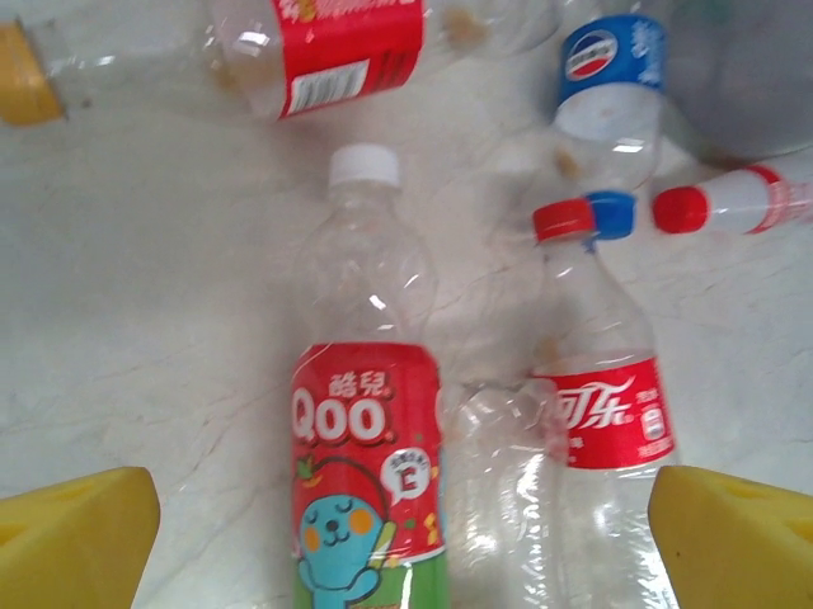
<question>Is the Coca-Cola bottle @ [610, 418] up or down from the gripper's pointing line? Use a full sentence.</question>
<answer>For pointing at the Coca-Cola bottle @ [610, 418], the required vertical shift in the tool frame is down.</answer>
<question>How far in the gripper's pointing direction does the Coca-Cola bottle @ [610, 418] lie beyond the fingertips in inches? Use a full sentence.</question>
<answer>The forward distance from the fingertips along the approach axis to the Coca-Cola bottle @ [610, 418] is 4.4 inches.</answer>
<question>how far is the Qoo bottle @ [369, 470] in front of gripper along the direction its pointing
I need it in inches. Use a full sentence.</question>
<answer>Moving straight along its axis, the tool tip reaches the level of the Qoo bottle @ [369, 470] after 2.4 inches.</answer>
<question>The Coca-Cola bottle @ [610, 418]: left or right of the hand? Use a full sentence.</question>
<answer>To grasp the Coca-Cola bottle @ [610, 418], the jaws have to slide right.</answer>
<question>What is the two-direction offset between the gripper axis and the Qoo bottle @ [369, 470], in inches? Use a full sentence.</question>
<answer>To center the Qoo bottle @ [369, 470] on the tool axis, the gripper moves 0.4 inches to the left and 2.1 inches down.</answer>
